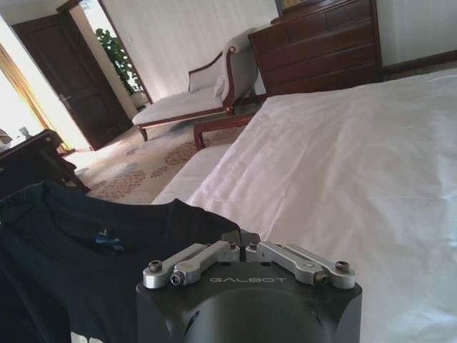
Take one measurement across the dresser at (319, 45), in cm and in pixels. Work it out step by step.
True size ~ 113.3 cm
Endpoints: (255, 52), (378, 40)
Size in the image = sqrt((378 - 255)**2 + (52 - 40)**2) = 124 px
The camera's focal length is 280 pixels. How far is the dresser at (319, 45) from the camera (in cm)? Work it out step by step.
Depth = focal length * true size / size in the image = 280 * 113.3 / 124 = 255.8 cm
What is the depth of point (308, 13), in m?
2.510
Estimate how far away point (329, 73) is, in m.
2.705
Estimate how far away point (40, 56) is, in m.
3.913
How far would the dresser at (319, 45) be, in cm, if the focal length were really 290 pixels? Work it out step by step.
Depth = focal length * true size / size in the image = 290 * 113.3 / 124 = 265.0 cm
